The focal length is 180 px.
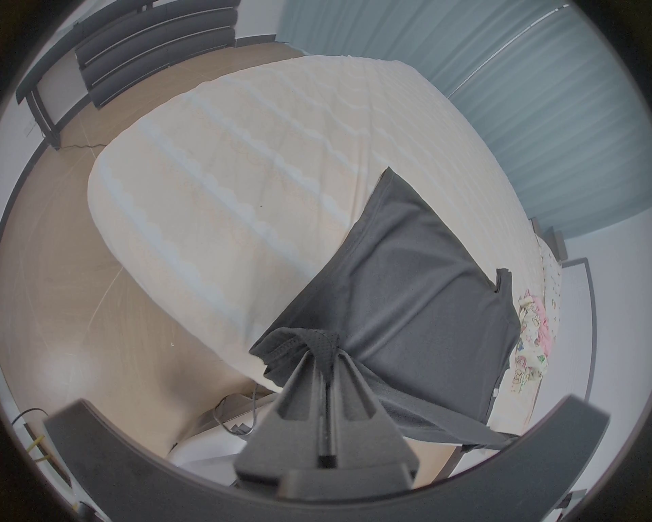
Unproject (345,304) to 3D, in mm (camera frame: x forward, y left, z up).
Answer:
(175, -20, -43)

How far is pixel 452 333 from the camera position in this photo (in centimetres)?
23.2

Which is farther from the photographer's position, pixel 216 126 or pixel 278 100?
pixel 278 100

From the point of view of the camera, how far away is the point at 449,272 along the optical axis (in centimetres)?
24.8

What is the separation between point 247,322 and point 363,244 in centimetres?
14.3

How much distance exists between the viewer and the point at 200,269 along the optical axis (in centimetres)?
13.7

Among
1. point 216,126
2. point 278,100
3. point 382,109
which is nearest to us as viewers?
point 216,126

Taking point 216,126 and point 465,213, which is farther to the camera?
point 465,213

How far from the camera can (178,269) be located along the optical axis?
130 mm

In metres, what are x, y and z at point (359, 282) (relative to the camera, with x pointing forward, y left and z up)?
(0.183, -0.036, -0.022)

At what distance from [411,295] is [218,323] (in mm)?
216

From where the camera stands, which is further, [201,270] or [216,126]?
[216,126]

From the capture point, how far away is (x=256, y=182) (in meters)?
0.17

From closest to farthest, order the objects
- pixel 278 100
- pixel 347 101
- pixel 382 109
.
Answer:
pixel 278 100
pixel 347 101
pixel 382 109

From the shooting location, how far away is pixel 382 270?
198 mm

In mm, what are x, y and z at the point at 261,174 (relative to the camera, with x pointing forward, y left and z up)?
(179, 70, 97)

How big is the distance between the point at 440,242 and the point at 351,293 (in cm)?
18.8

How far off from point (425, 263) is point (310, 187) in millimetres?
186

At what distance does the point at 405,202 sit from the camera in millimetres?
237

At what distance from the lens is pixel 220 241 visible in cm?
14.9

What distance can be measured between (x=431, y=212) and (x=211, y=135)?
333mm

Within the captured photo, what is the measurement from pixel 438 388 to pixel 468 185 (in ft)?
1.61

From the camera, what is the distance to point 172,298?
0.421ft
